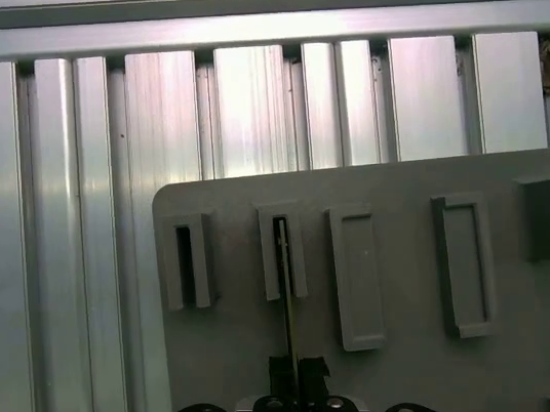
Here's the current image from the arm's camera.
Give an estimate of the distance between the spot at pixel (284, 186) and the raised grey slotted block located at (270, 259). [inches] 1.3 inches.
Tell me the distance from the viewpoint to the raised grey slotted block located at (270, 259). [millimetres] 161 millimetres.
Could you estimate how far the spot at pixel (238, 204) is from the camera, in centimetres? 17.2 centimetres.
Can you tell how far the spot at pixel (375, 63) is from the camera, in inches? 7.4 inches.
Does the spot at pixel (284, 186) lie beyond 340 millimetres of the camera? No.
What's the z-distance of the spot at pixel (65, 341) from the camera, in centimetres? 17.5 centimetres.
